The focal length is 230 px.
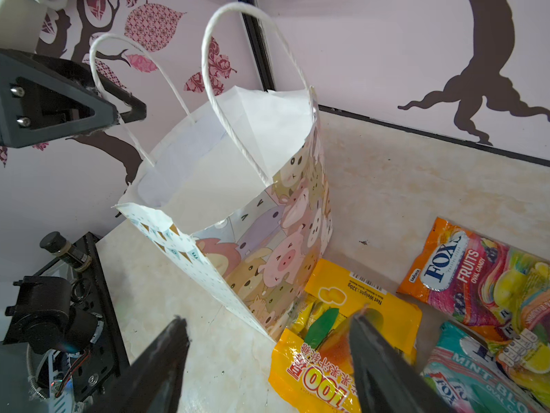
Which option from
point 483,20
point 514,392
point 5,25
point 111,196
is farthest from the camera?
point 111,196

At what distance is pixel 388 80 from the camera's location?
1.807 ft

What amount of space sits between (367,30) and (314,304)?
552mm

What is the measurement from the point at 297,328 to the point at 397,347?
11.4 cm

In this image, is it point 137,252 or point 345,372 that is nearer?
point 345,372

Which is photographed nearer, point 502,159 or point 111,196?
point 502,159

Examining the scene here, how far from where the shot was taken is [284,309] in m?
0.308

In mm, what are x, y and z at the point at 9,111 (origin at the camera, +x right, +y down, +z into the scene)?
(-207, -69, 170)

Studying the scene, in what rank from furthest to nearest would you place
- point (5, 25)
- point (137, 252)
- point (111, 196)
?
point (111, 196)
point (137, 252)
point (5, 25)

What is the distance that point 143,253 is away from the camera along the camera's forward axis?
0.542 meters

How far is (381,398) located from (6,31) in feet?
1.021

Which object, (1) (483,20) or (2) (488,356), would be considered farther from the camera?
(1) (483,20)

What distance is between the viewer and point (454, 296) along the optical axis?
1.018 feet

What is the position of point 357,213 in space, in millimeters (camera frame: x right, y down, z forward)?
(158, 12, 452)

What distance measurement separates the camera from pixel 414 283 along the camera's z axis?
0.339 m

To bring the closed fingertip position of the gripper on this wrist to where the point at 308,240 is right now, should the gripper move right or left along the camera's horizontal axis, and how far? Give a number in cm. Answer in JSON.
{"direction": "right", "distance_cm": 4.2}

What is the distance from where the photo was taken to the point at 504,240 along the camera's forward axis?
0.359 meters

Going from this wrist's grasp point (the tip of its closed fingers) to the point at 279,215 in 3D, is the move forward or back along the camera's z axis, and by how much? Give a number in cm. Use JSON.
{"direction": "forward", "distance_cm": 11.5}

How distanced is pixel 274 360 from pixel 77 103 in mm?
341

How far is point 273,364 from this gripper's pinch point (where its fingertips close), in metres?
0.244

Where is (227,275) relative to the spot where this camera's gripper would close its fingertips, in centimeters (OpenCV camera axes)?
(-3.8, 0.7, 10.1)

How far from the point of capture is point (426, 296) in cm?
32.5

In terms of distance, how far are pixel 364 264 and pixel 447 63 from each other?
40.4cm

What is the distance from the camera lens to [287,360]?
282 mm

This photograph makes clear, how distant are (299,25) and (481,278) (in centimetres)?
66.5

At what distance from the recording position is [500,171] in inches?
16.75

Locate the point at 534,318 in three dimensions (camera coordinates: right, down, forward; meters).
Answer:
(0.275, 0.110, 0.259)
